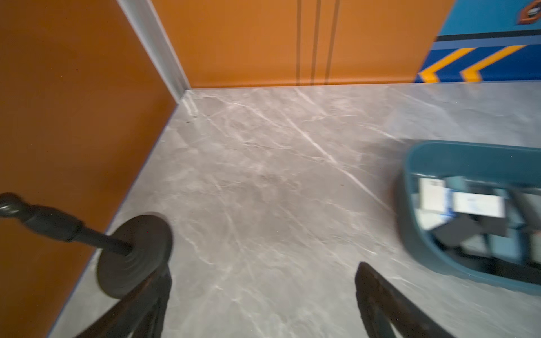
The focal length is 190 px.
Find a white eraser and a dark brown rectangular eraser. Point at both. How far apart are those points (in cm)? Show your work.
White eraser: at (468, 203), depth ≈ 24.6 cm
Dark brown rectangular eraser: at (461, 228), depth ≈ 24.2 cm
Difference across the image ≈ 3.2 cm
Depth difference = 24.6 − 24.2 = 0.4 cm
Total distance = √(difference across the image² + depth difference²) = √(3.2² + 0.4²) = 3.2 cm
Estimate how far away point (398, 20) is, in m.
0.373
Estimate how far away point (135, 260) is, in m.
0.277
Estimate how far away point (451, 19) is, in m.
0.360
